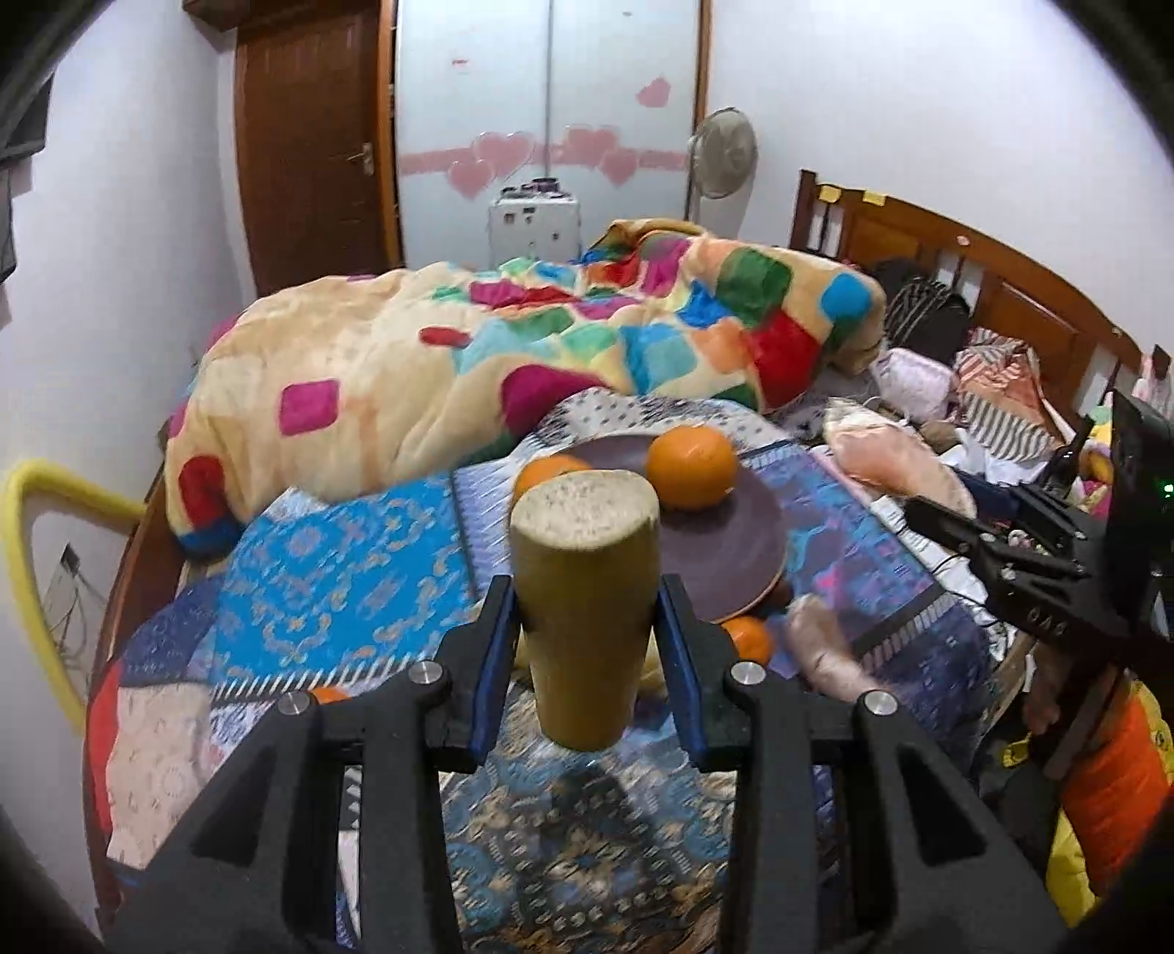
Prompt: How do I get the small orange at (x=690, y=461) to the location of the brown plate at (x=727, y=551)? Answer in camera directions: left/right, up/down, forward/back.
Response: 2.6cm to the right / 6.2cm down / 0.4cm back

Prompt: Is the small orange at (x=690, y=461) broader than 5cm?
Response: Yes

